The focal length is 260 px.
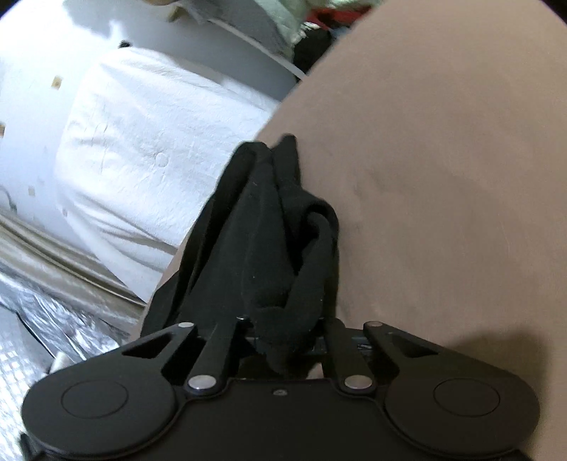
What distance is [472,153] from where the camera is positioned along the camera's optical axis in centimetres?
10.3

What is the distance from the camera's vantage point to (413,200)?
12.7cm

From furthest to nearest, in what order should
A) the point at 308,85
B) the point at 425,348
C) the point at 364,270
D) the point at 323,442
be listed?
the point at 308,85 > the point at 364,270 > the point at 425,348 > the point at 323,442

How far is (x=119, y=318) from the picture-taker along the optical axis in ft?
3.592

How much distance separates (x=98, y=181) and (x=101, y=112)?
8.38 inches

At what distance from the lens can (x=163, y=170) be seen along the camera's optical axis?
2.208 feet

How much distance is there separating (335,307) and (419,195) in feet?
0.249

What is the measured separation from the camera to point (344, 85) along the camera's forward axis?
263 millimetres

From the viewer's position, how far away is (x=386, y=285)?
12.0cm

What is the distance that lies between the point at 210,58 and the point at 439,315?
0.908m

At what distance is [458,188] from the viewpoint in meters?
0.105

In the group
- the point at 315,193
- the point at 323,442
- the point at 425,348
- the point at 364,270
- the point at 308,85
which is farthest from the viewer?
the point at 308,85

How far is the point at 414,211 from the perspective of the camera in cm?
12.4

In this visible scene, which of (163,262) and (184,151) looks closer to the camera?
(184,151)

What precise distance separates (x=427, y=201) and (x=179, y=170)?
0.689 meters

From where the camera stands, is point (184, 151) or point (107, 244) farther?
point (107, 244)

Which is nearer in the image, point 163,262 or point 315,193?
point 315,193

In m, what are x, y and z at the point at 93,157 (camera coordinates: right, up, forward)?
(-0.586, 0.275, 0.629)

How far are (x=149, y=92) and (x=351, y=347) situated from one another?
0.770 meters

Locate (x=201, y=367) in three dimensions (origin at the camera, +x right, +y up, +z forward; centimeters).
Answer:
(-2.1, -3.2, 6.2)

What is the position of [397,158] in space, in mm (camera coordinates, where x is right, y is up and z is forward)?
(74, 56, 150)

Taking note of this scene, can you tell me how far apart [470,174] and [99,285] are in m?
1.471

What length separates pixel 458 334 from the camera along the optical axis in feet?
0.263
